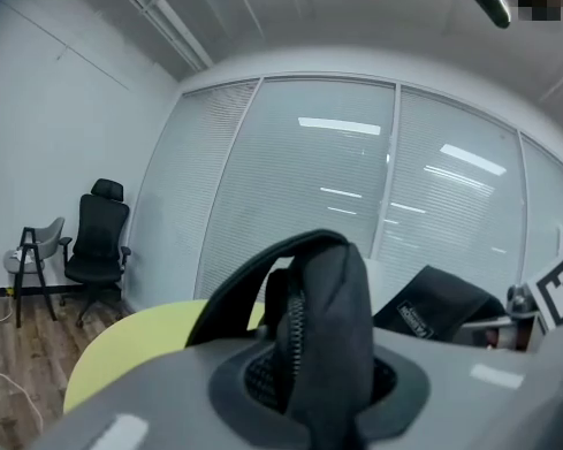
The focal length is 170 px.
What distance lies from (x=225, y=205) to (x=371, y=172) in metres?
0.969

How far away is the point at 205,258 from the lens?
1182 millimetres

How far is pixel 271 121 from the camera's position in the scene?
3.928 feet

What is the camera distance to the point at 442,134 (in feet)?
2.594

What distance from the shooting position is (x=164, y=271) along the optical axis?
4.328ft

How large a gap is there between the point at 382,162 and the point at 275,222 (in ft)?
2.444

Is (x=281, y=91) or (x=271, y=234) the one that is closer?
(x=271, y=234)

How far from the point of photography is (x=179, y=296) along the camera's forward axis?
4.006ft

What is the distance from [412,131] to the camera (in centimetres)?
86.1

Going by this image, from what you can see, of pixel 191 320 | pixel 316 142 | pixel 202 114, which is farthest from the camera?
pixel 202 114

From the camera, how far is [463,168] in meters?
0.723

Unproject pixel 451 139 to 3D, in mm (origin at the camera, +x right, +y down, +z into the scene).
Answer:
(1103, -596, 766)

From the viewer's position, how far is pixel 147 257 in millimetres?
1424

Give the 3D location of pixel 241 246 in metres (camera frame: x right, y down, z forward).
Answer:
(-0.259, 0.138, 1.105)

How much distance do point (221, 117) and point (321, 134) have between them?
0.907 metres

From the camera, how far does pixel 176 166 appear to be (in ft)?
4.761

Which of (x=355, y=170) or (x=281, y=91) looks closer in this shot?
(x=355, y=170)

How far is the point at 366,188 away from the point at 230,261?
3.139 ft

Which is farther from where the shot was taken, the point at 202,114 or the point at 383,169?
the point at 202,114

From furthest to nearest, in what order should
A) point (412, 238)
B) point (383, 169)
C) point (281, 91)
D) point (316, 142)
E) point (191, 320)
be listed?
point (281, 91), point (316, 142), point (383, 169), point (412, 238), point (191, 320)

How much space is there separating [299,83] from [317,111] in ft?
1.213

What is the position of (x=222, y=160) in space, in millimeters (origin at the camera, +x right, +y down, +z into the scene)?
(-448, -485, 1267)

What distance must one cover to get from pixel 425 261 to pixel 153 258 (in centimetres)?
203.5
